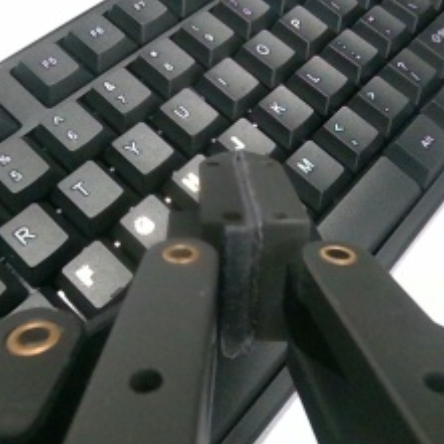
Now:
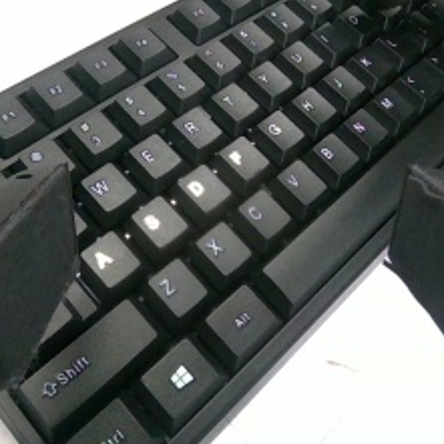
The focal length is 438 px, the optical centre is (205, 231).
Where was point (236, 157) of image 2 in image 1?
[86, 273]
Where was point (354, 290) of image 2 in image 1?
[268, 435]
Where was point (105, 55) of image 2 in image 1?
out of view
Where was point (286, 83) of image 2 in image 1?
[165, 151]
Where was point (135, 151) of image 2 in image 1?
out of view
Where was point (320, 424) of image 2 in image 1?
out of view
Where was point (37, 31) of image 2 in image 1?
out of view
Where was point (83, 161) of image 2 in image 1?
out of view
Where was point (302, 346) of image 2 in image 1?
out of view
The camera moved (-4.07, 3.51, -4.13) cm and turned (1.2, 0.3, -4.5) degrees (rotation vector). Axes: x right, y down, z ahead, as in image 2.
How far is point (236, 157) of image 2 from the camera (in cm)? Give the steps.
In image 1: (86, 273)
Lens distortion: small
Without the rotation = (86, 273) rotated by (-1.2, -0.3, 4.5) degrees = (80, 273)
Parallax in x = 80 - 236 = -156 px
Pixels from centre = 80 - 205 = -125 px
Depth = (focal length · move right - pixels from centre · move ahead) / parallax = (438 · (-4.07) - (-125) · (-4.13)) / (-156) = (-1782.66 - 516.25) / (-156) = -2298.91 / (-156) = 14.7 cm
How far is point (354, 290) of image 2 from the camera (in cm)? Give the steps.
In image 1: (268, 435)
Lens distortion: small
Without the rotation = (268, 435) rotated by (-1.2, -0.3, 4.5) degrees = (250, 450)
Parallax in y = 450 - 290 = 160 px
Pixels from centre = 450 - 231 = 219 px
Depth = (focal length · move down - pixels from centre · move ahead) / parallax = (438 · 3.51 - 219 · (-4.13)) / 160 = (1537.38 - (-904.47)) / 160 = 2441.85 / 160 = 15.3 cm
